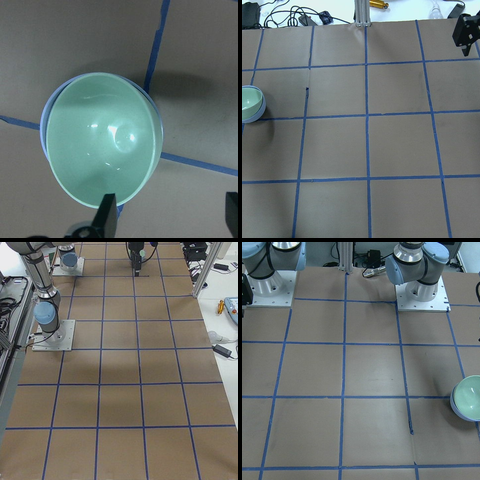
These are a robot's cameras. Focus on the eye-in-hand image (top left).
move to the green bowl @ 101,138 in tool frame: Left: 8.8 cm; up: 1.0 cm; forward: 18.0 cm.
